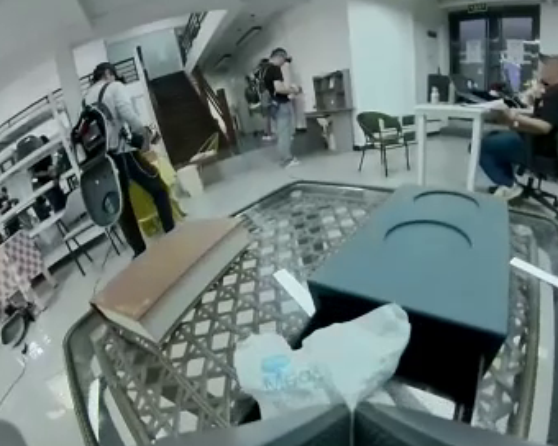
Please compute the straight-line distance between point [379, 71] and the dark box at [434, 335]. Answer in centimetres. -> About 469 cm.
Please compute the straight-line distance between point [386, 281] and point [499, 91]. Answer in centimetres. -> About 332 cm.
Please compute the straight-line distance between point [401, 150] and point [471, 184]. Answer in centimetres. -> About 230 cm.
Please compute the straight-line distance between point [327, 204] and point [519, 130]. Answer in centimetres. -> About 182 cm.
